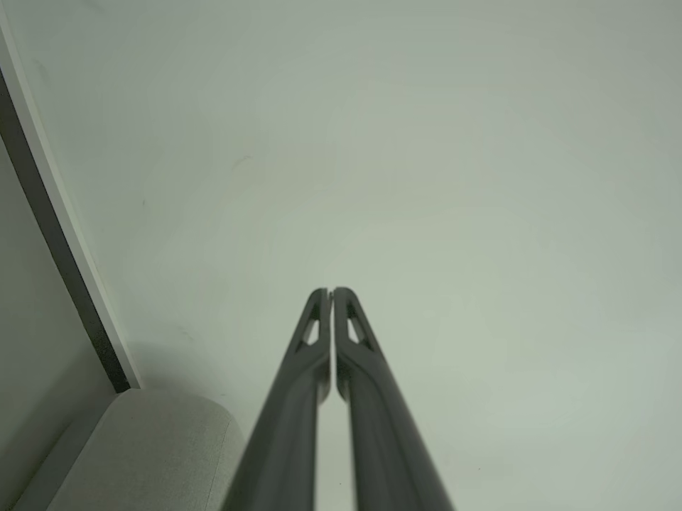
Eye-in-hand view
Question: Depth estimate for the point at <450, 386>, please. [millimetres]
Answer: 794 mm.

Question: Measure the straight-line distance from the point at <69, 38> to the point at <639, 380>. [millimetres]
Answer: 1260 mm.

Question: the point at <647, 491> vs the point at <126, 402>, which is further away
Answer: The point at <647, 491>.

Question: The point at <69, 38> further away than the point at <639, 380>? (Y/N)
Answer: N.

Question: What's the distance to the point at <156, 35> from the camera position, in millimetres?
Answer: 461 mm.

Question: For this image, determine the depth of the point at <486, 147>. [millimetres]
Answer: 554 mm.

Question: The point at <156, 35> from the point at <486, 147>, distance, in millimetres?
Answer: 498 mm.

